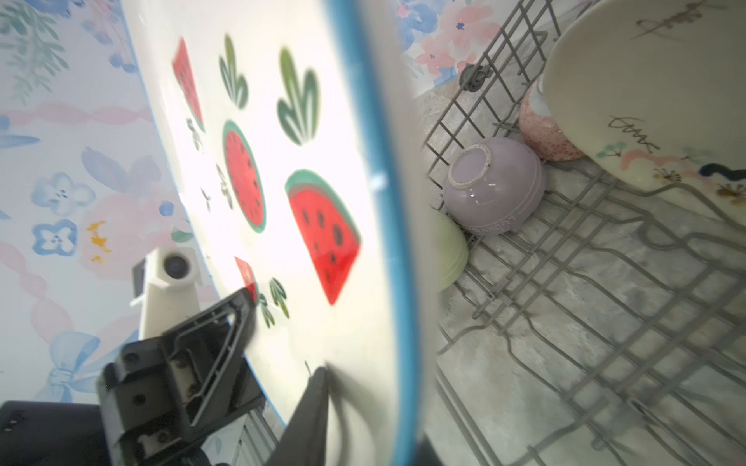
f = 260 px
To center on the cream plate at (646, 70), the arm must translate right.
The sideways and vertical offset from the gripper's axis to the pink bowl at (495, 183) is 15.6 cm to the right and 0.7 cm up.
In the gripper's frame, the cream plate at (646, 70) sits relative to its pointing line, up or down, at 9.9 cm up.
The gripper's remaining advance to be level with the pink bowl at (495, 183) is 20.8 cm.
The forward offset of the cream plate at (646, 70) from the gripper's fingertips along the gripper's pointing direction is 12.4 cm.
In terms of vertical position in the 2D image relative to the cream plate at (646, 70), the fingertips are further down.
